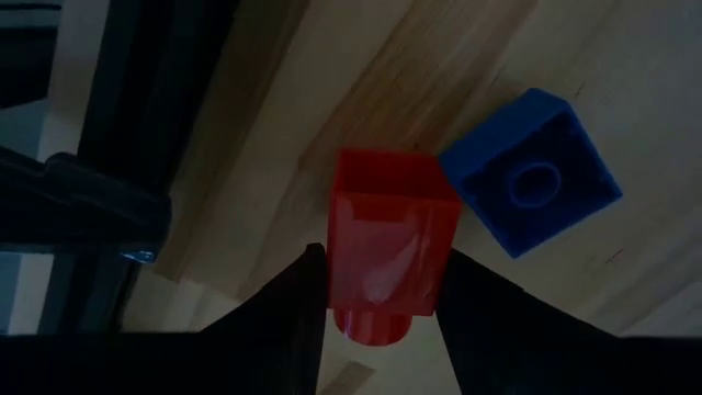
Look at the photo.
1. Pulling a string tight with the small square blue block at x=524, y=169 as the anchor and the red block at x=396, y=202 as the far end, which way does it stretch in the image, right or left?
left
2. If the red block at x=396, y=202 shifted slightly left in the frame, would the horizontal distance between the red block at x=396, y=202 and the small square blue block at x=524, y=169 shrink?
no
